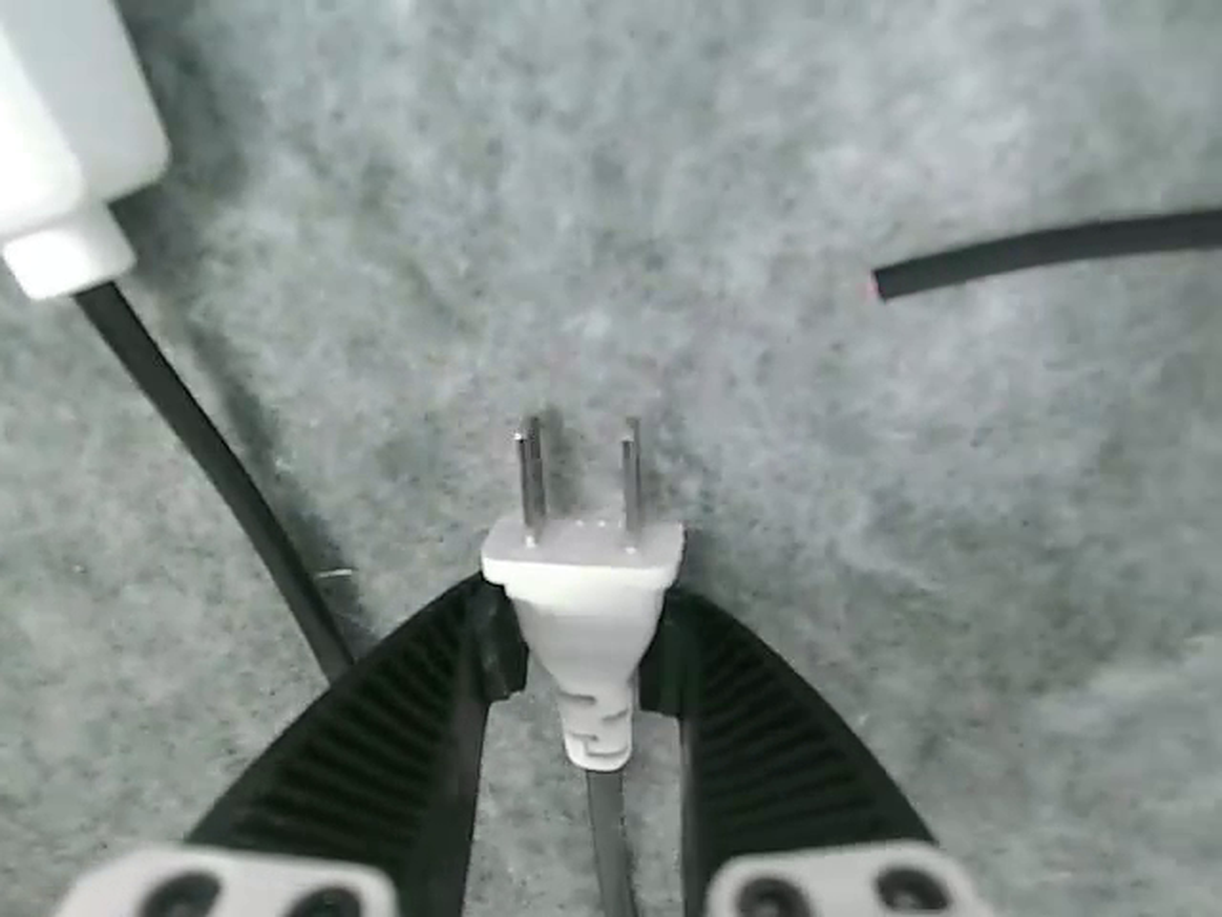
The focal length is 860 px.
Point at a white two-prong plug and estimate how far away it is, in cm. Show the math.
Location: (587, 577)
Edges: (483, 562), (659, 607)
Span in the image = sqrt((659 - 483)**2 + (607 - 562)**2) = 182 px
Real span ~ 2.4 cm
Distance from the camera = focal length * real span / span in the image = 860 * 2.4 / 182 = 11.3 cm
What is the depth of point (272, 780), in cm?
8.7
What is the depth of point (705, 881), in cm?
7.8
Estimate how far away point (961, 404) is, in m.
0.10
